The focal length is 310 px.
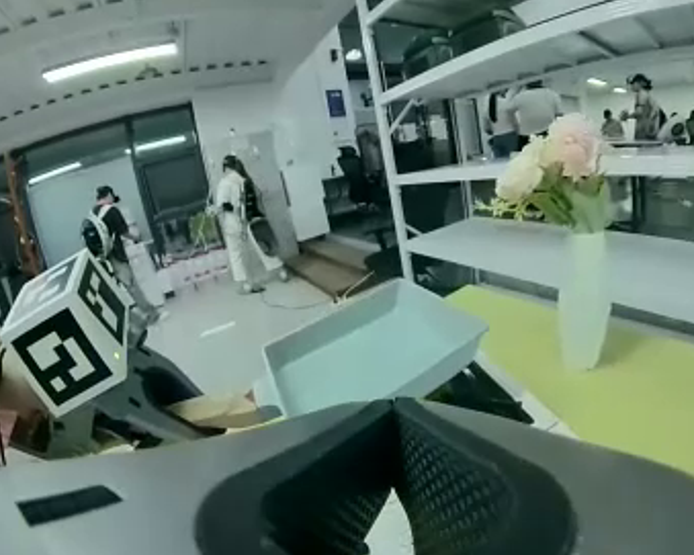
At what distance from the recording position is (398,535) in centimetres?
19.9

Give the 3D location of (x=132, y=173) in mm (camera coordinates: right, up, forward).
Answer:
(-3022, 1376, 3811)

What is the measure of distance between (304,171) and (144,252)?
2.370 m

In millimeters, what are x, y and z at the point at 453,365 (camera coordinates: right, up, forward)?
(92, -79, 259)

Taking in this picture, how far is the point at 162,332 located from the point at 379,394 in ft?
11.425

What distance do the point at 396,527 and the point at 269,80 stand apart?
5.027m

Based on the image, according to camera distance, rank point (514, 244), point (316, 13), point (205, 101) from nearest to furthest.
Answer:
point (514, 244)
point (316, 13)
point (205, 101)

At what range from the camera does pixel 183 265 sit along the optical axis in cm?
405.0

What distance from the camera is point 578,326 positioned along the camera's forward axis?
357 millimetres

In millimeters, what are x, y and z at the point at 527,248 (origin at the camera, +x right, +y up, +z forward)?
(785, 117, 1211)

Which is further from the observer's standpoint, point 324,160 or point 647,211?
point 324,160

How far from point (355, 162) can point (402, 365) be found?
4.331 meters

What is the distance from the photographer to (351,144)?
4.663m

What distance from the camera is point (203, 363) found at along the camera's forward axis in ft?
7.887

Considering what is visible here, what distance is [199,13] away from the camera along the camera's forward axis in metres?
1.938

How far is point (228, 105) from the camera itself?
3.911m

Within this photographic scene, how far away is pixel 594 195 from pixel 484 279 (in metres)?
1.804

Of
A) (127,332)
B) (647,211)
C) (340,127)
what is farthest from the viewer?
(340,127)

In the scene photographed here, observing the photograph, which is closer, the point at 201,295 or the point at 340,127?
the point at 201,295

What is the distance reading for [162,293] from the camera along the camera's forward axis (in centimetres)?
395.3

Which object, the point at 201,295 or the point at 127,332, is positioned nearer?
the point at 127,332

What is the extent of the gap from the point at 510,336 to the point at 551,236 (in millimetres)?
1042

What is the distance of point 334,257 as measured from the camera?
142.08 inches
